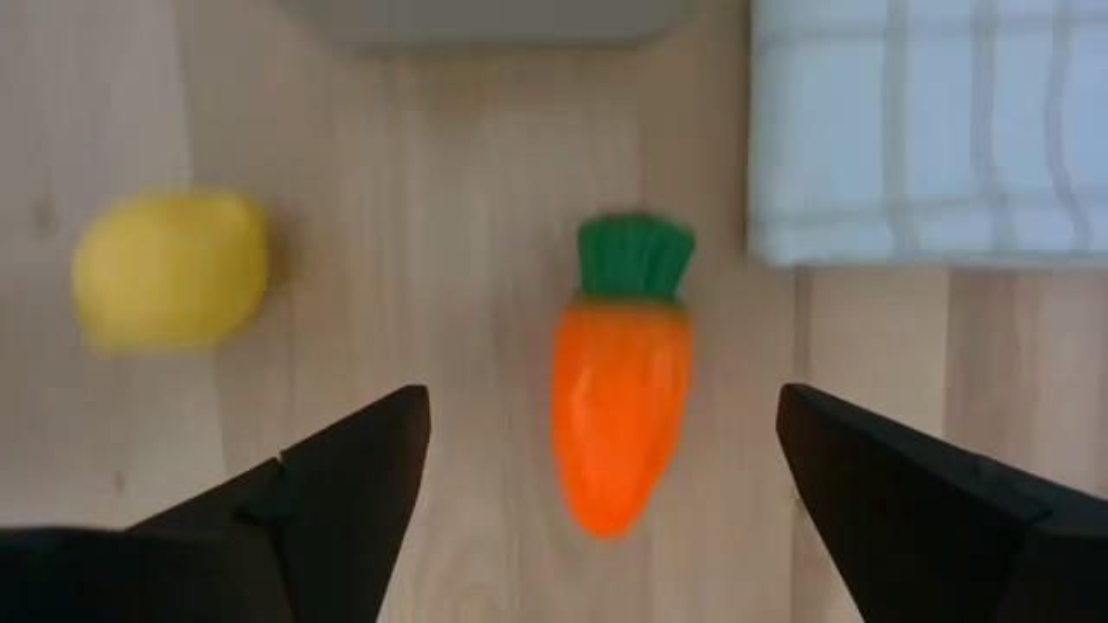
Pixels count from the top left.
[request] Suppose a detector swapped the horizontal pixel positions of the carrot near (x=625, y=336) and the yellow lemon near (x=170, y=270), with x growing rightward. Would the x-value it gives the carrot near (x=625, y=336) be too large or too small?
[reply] too small
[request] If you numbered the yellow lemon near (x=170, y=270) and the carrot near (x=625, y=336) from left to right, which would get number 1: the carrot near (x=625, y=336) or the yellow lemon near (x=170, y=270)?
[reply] the yellow lemon
